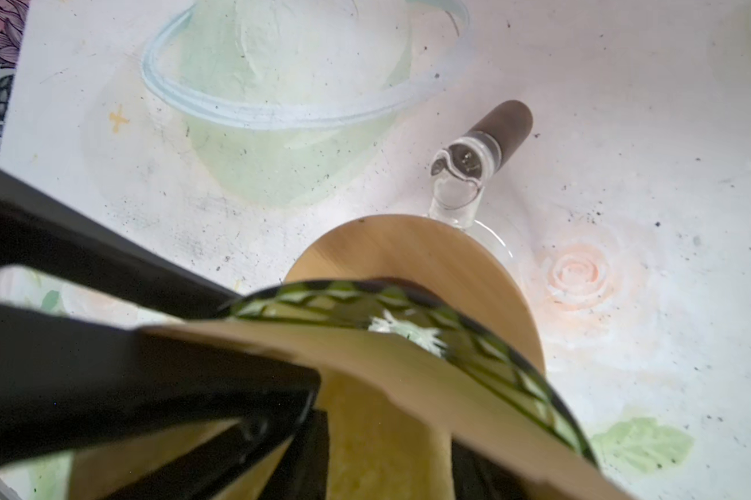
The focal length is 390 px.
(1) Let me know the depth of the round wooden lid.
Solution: roughly 5.0 in
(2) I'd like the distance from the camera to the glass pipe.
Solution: roughly 5.5 in
